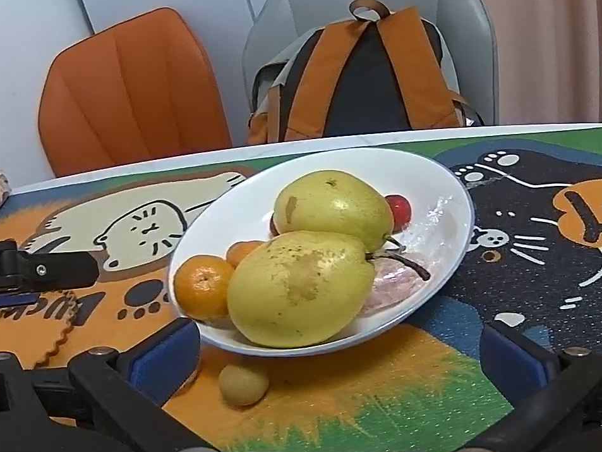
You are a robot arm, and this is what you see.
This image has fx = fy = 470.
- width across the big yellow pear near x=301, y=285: 7 cm
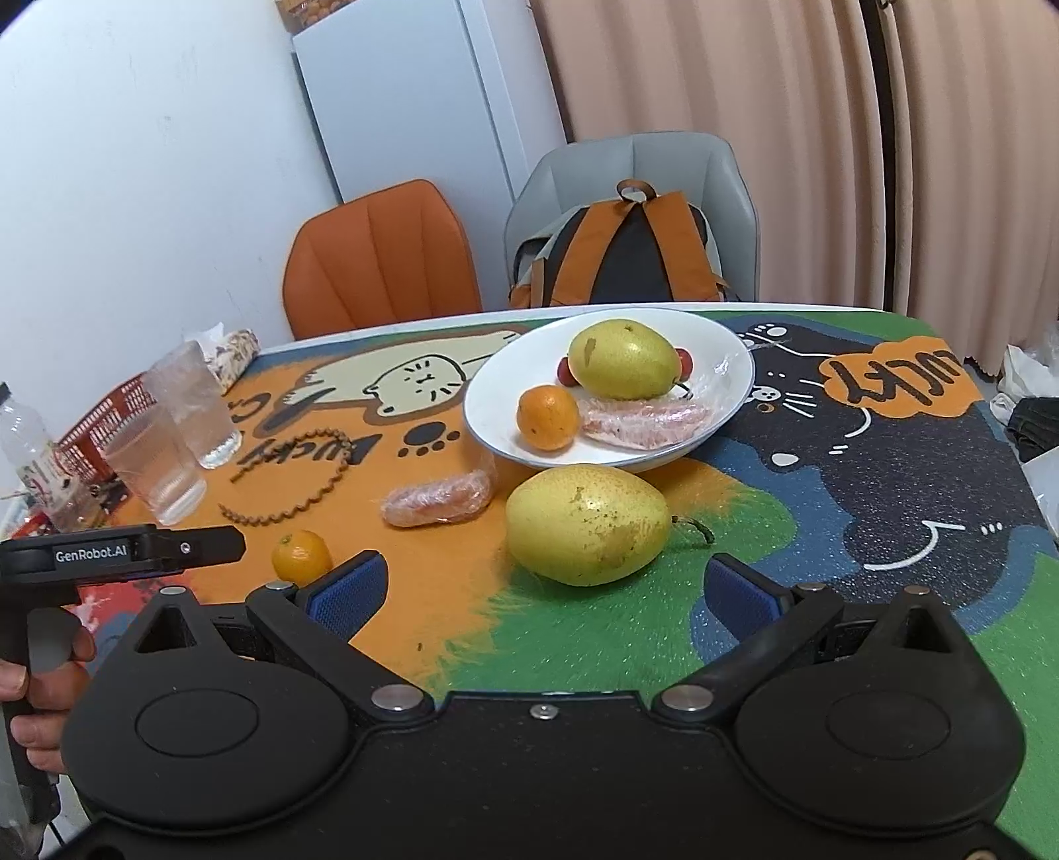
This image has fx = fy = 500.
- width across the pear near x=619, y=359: 8 cm
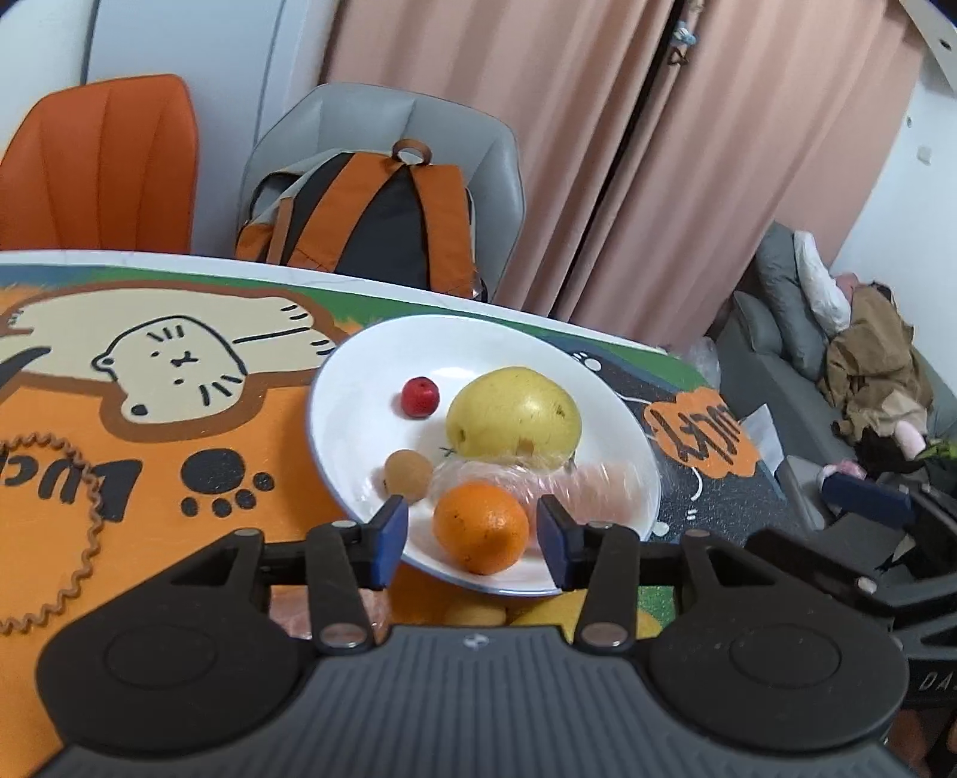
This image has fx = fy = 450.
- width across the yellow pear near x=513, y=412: 7 cm
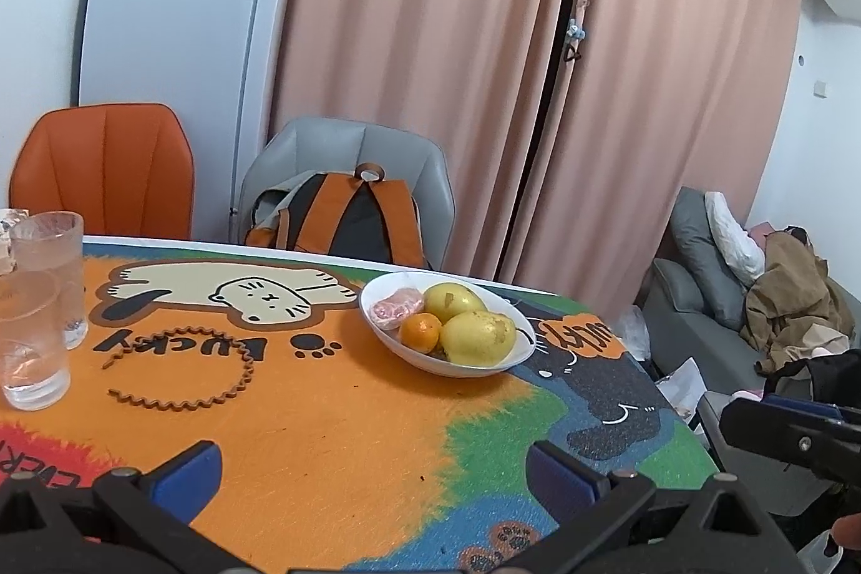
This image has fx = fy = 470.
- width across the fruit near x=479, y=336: 5 cm
